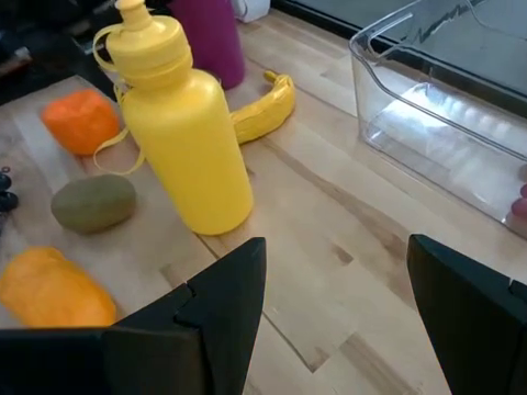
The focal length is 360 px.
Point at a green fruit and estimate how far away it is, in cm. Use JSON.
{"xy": [94, 203], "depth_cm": 32.2}
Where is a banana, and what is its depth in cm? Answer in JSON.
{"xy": [260, 116], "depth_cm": 40.1}
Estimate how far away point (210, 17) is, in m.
0.42
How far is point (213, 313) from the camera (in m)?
0.06
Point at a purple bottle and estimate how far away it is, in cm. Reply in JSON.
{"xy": [204, 15], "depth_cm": 41.5}
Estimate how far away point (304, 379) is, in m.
0.25
